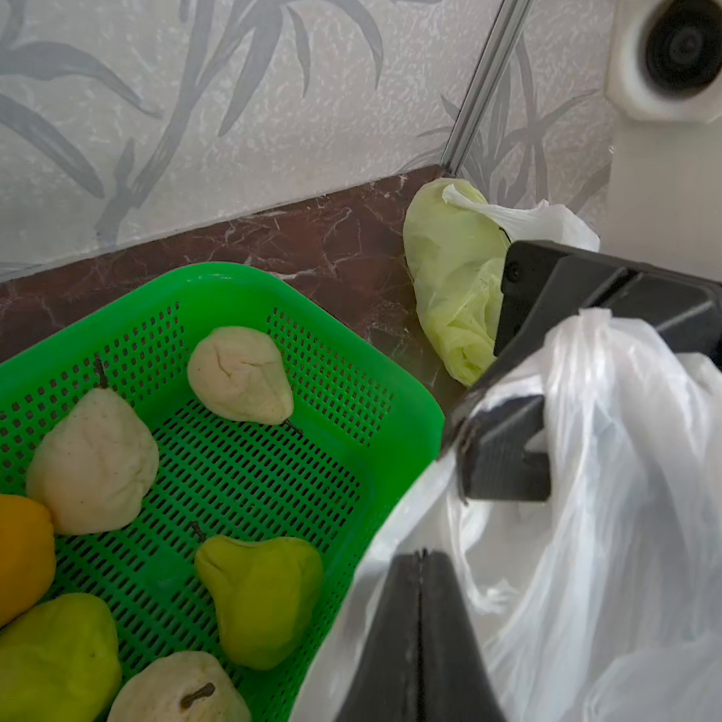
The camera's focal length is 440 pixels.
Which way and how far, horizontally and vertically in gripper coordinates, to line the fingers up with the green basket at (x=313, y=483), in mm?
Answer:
93 mm left, 197 mm down
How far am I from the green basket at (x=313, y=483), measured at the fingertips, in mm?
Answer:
about 310 mm
